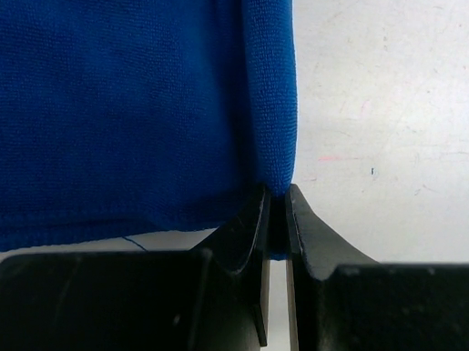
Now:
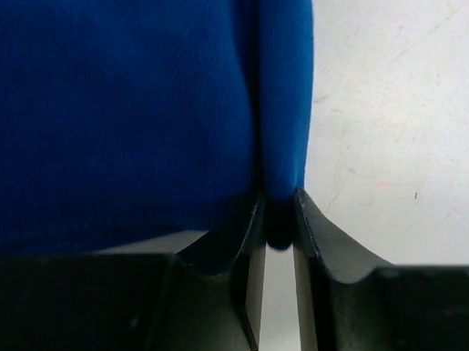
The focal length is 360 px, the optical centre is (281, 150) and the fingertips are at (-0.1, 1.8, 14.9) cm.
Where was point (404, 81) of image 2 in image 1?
[342, 46]
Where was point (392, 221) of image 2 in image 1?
[344, 199]
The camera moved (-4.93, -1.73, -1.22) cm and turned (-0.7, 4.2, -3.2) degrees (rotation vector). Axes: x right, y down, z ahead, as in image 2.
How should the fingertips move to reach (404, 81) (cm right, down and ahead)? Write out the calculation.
Match in image 1: (342, 46)
Lens distortion: small
With the camera's turn undone = (342, 46) rotated by (0.7, -4.2, 3.2) degrees = (321, 45)
Parallax in x = 321 − 404 = -83 px
Pixels from centre = 321 − 281 = 40 px
Depth = (focal length × move right − pixels from centre × move ahead) / parallax = (360 × (-4.93) − 40 × (-1.22)) / (-83) = (-1774.8 − (-48.8)) / (-83) = -1726 / (-83) = 20.8 cm
Right of the camera = (x − centre x) × depth / focal length = (404 − 281) × 20.8 / 360 = 7.1 cm
Down from the camera = (y − centre y) × depth / focal length = (81 − 150) × 20.8 / 360 = -4.0 cm
Offset = (right, down, depth) − fingertips = (7.1, -4.0, 20.8) − (-0.1, 1.8, 14.9) = (7.2, -5.8, 5.9) cm
Between the fingers? no
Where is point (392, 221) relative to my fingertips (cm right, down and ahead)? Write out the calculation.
Match in image 1: (344, 199)
Lens distortion: small
With the camera's turn undone = (344, 199) rotated by (0.7, -4.2, 3.2) degrees = (314, 197)
Parallax in x = 314 − 392 = -78 px
Pixels from centre = 314 − 281 = 33 px
Depth = (focal length × move right − pixels from centre × move ahead) / parallax = (360 × (-4.93) − 33 × (-1.22)) / (-78) = (-1774.8 − (-40.26)) / (-78) = -1734.54 / (-78) = 22.2 cm
Right of the camera = (x − centre x) × depth / focal length = (392 − 281) × 22.2 / 360 = 6.8 cm
Down from the camera = (y − centre y) × depth / focal length = (221 − 150) × 22.2 / 360 = 4.4 cm
Offset = (right, down, depth) − fingertips = (6.8, 4.4, 22.2) − (-0.1, 1.8, 14.9) = (6.9, 2.6, 7.3) cm
Between the fingers? no
